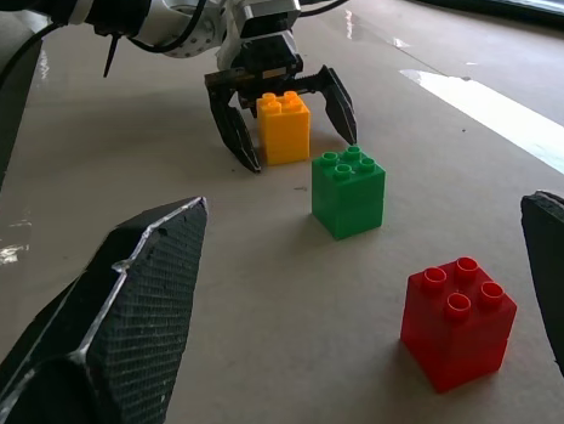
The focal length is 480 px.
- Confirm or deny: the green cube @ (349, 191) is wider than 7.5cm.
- No
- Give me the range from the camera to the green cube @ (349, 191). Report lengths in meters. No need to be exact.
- 0.26m
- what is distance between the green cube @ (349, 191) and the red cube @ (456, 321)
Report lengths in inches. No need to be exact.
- 4in
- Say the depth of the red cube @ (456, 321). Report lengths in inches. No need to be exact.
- 7in
